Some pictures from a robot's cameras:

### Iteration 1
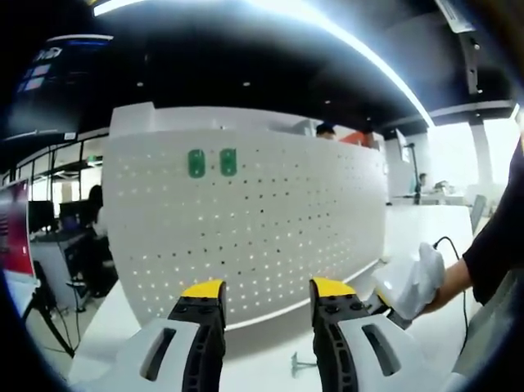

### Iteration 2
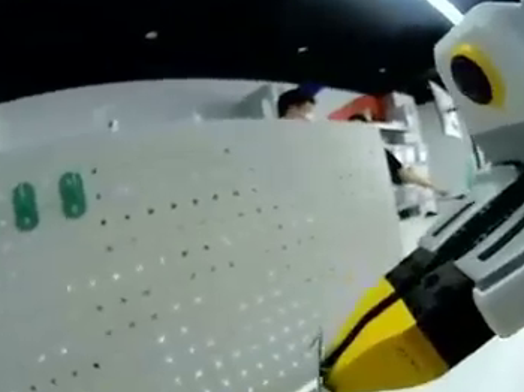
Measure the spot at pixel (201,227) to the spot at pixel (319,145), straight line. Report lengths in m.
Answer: ~0.2 meters
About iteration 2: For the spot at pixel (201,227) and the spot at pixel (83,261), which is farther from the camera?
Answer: the spot at pixel (201,227)
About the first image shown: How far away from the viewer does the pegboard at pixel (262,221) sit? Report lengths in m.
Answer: ~0.3 meters
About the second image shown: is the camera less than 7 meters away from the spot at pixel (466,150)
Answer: yes
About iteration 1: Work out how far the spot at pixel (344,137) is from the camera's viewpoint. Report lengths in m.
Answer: ~3.7 meters
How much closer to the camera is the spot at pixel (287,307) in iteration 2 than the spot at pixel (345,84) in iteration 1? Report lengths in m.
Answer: 1.8 meters
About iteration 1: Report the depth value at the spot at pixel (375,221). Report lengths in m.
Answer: ~0.5 meters
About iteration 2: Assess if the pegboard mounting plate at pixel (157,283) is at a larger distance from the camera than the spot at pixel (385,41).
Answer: no
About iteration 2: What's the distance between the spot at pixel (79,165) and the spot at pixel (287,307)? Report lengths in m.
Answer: ~0.3 meters
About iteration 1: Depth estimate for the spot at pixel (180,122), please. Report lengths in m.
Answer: ~2.3 meters
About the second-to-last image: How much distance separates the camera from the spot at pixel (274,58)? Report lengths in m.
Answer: ~1.7 meters
